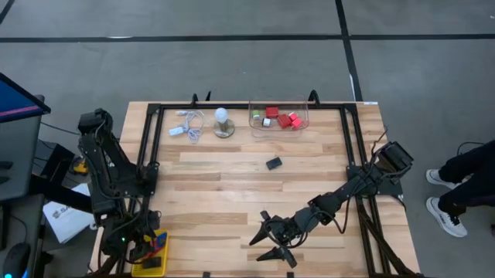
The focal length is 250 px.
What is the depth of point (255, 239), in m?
0.747
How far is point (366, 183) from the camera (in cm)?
65.6
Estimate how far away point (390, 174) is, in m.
0.639
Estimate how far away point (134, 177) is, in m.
0.888
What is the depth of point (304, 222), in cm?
65.1
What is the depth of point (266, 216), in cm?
76.3
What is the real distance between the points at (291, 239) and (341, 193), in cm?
19.5
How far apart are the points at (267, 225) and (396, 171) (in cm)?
39.3
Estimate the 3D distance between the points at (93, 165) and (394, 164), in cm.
81.9
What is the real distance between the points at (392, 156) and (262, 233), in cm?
42.9
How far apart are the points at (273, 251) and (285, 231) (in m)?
0.079
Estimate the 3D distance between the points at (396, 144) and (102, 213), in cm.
82.6
